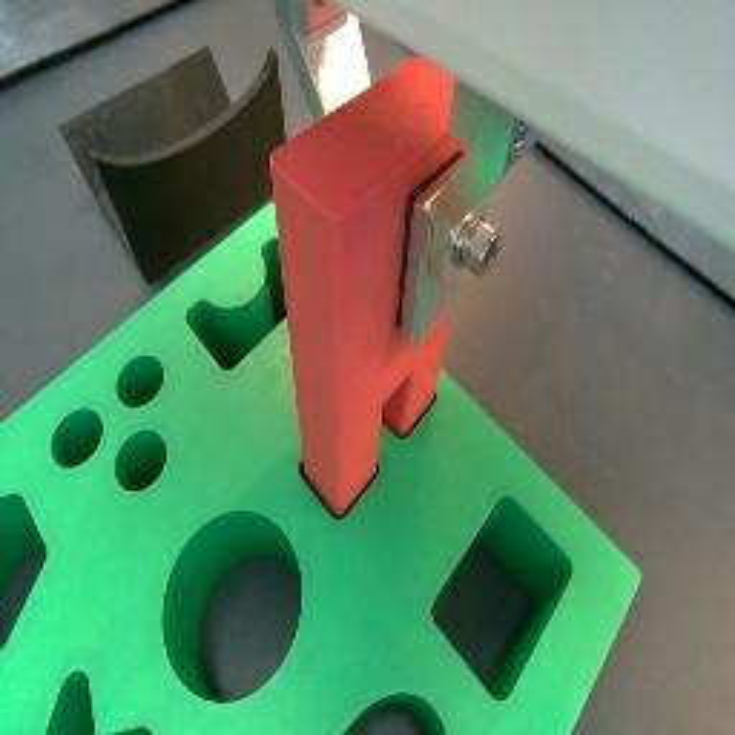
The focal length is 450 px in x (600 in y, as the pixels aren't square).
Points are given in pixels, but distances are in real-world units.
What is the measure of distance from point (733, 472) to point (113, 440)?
1.061 feet

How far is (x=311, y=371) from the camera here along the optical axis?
0.451 ft

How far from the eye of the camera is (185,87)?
342 mm

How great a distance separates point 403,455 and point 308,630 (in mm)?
66

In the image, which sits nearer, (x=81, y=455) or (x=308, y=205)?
(x=308, y=205)

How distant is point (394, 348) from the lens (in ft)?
0.48

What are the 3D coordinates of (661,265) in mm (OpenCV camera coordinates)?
(212, -55, 312)

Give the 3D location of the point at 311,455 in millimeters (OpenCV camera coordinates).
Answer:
(-18, 24, 170)

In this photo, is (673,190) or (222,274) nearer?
(673,190)

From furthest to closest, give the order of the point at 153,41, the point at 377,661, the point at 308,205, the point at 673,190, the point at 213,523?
the point at 153,41 → the point at 213,523 → the point at 377,661 → the point at 308,205 → the point at 673,190

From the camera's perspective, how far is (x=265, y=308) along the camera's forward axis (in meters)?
0.25

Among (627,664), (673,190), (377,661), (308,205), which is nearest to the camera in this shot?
(673,190)

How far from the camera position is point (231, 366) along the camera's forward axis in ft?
0.84

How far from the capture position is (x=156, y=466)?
21.3cm

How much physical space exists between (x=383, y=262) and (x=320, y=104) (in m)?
0.04

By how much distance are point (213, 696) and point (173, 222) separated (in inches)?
8.24

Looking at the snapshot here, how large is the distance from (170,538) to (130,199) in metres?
0.16

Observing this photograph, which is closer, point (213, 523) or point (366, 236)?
point (366, 236)

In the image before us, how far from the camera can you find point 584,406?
266 mm

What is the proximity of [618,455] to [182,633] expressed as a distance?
0.773 ft

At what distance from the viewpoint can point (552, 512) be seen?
0.19 m

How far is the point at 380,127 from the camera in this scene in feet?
0.36

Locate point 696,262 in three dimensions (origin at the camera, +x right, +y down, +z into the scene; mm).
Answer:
(232, -56, 306)
